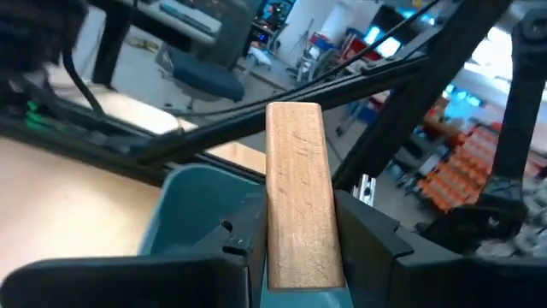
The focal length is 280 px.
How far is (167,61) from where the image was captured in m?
1.703

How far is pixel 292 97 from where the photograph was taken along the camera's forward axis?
27.8 cm

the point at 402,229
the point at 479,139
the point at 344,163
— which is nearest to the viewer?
the point at 402,229

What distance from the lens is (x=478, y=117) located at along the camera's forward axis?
10.395 feet

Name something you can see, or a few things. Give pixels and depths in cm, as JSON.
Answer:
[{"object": "blue office chair", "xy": [201, 78], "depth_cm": 174.6}]

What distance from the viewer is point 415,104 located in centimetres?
27.9

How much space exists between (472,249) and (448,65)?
30.6 centimetres

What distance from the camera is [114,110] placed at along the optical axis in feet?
1.197

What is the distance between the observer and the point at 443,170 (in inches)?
119.06

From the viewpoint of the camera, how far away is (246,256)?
0.062 metres

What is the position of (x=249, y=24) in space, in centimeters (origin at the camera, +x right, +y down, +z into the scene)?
(-20.0, -99.1, 206.5)

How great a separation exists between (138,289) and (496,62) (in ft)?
13.710

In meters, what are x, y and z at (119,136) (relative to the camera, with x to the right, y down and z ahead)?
(-0.159, -0.021, 0.279)

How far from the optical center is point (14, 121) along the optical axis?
0.245m

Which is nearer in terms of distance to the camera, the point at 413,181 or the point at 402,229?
the point at 402,229

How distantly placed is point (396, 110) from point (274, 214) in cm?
23.8

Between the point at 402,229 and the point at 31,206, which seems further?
the point at 31,206

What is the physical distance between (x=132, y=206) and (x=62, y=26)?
0.176 meters
